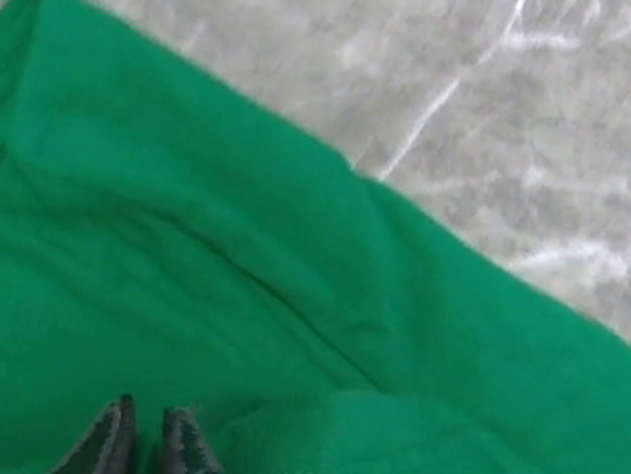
Along the viewing direction, how far away is point (x=444, y=150)?
A) 48.6 cm
B) 26.4 cm
B

Find the distance between point (x=109, y=136) and the camera.
A) 56.0 cm
B) 91.0 cm
C) 21.3 cm
D) 34.5 cm
C

Please compute the straight-line distance between point (x=450, y=358) and point (x=486, y=317). In cm, please.
1.8 cm

Say how far point (x=517, y=31) is from point (x=75, y=218).
A) 30.6 cm
B) 15.6 cm
B

Give me the direct distance from point (x=484, y=29) to point (x=444, y=150).
A) 1.9 cm
B) 4.1 cm
C) 0.9 cm
B

distance from camera to point (x=450, y=358)?
A) 6.9 cm
B) 13.2 cm
C) 25.4 cm
D) 3.6 cm
C

